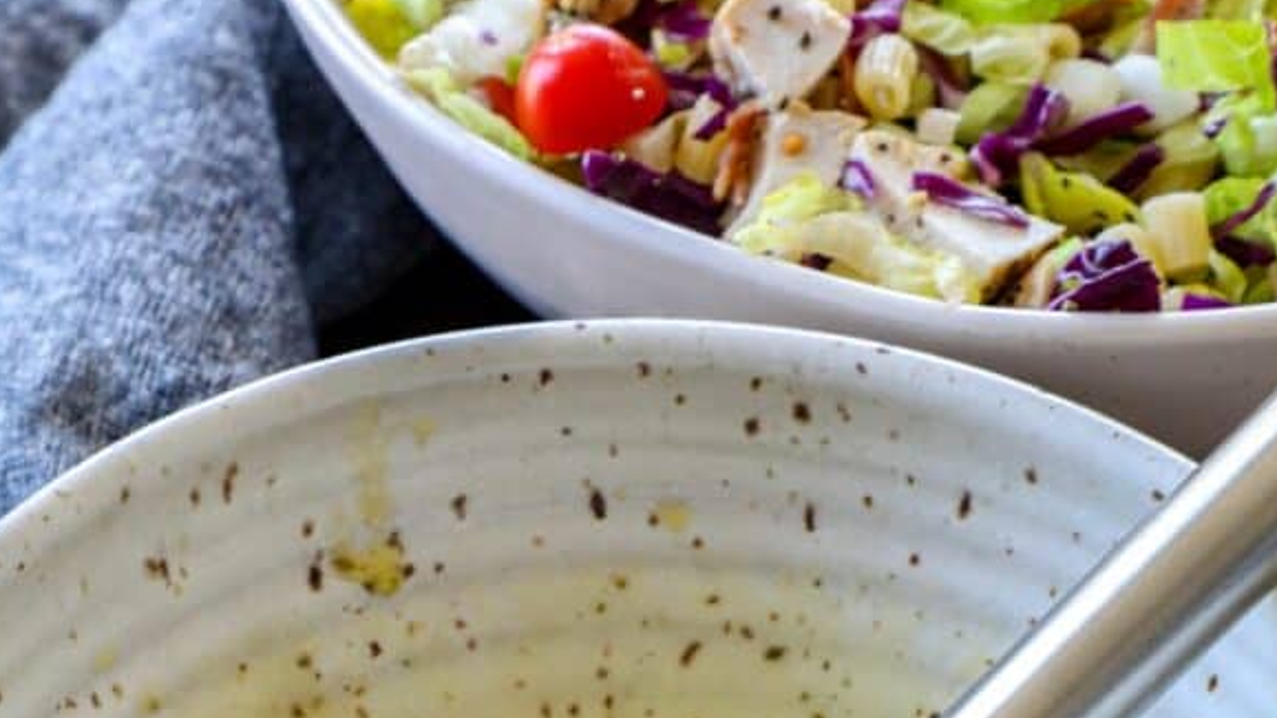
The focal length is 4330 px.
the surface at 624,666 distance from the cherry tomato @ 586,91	9cm
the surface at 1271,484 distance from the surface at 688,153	15cm
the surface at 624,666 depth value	65cm
